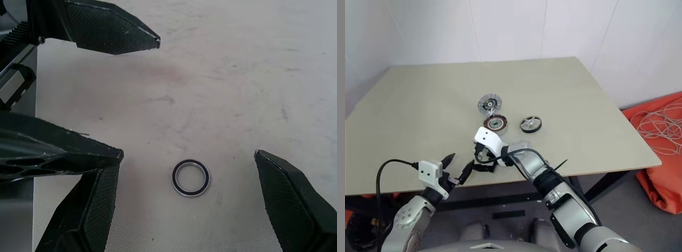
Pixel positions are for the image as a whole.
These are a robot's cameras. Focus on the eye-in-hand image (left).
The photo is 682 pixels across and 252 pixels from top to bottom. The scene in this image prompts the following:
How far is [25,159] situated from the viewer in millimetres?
63

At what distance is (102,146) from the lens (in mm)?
77

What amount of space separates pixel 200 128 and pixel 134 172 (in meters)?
0.05

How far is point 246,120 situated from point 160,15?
134mm

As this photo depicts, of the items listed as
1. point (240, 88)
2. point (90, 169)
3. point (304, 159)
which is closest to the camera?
point (90, 169)

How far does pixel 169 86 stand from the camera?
0.479 feet

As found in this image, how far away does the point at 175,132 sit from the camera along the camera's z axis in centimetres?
12.5

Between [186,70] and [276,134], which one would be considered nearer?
[276,134]

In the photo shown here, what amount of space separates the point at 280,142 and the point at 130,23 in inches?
4.06

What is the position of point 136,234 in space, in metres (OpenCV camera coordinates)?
(-0.014, 0.049, 0.094)

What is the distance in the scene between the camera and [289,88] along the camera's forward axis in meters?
0.14

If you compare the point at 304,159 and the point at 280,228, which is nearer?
the point at 280,228

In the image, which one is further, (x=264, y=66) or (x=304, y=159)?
(x=264, y=66)

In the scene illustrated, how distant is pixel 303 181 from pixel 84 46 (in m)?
0.13

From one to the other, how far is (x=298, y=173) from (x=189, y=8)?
18.1cm

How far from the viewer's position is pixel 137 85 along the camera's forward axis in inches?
5.76

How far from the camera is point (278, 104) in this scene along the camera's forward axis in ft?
0.43

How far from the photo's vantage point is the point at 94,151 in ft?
0.24

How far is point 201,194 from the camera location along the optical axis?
104 mm

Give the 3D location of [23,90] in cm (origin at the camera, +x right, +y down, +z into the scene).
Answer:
(-7.9, -1.9, 11.3)

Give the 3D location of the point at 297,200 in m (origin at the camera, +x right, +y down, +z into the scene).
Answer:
(0.043, 0.025, 0.070)

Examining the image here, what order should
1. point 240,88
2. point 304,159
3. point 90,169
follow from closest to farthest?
point 90,169 → point 304,159 → point 240,88
